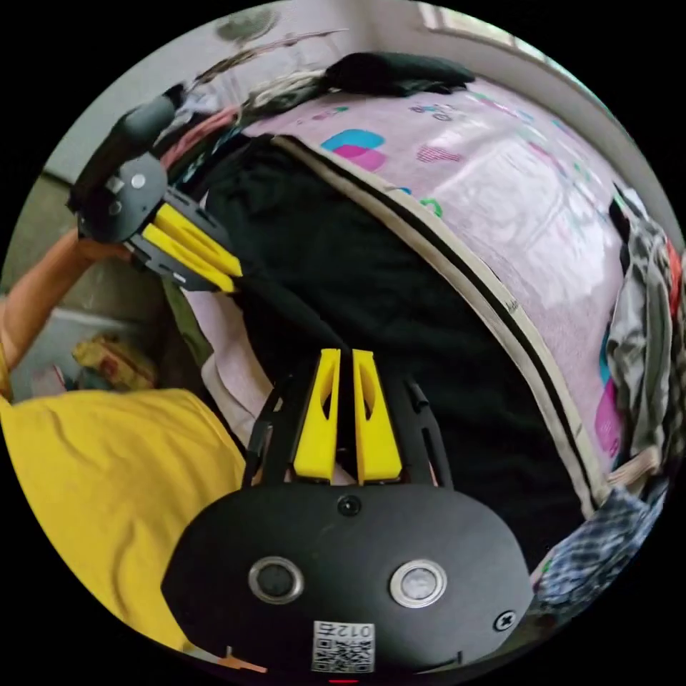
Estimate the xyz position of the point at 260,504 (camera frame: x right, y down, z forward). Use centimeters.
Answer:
(-2.3, 4.3, 4.2)

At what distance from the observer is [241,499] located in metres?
0.04

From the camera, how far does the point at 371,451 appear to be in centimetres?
6.5

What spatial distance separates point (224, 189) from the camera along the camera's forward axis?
0.872ft

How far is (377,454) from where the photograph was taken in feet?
0.21

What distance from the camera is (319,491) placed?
0.155 feet

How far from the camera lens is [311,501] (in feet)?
0.15

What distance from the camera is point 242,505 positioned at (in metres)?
0.04

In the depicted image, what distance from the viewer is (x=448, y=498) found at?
0.142ft

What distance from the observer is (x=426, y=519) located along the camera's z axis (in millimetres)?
39

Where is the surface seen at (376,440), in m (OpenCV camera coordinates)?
(0.012, 0.033, 0.069)

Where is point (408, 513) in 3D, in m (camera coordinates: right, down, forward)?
(0.017, 0.044, 0.041)
